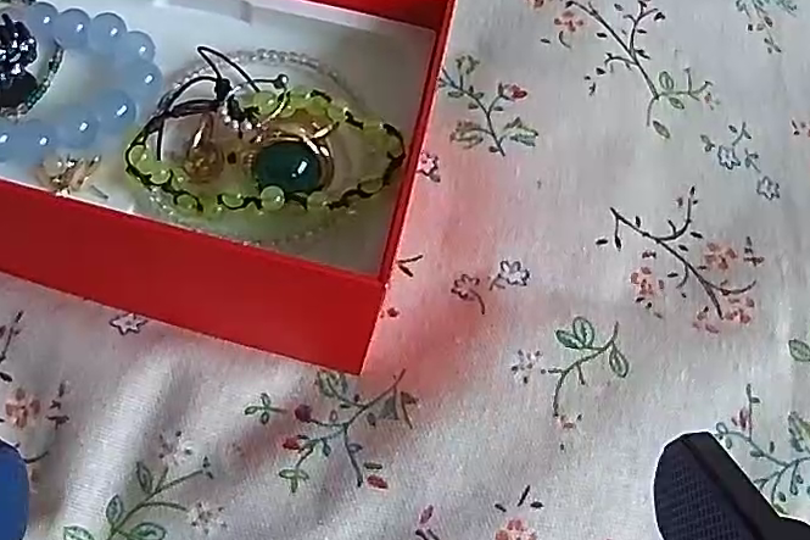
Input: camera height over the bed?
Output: The camera is at 7.6in.
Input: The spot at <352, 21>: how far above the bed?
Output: It's 1.3in up.
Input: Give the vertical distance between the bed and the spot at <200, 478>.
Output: It's 0.0in up.
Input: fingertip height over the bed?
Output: I'd estimate 2.4in.
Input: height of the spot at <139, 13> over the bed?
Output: Its height is 1.2in.
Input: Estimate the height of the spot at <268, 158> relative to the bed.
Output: Its height is 1.6in.
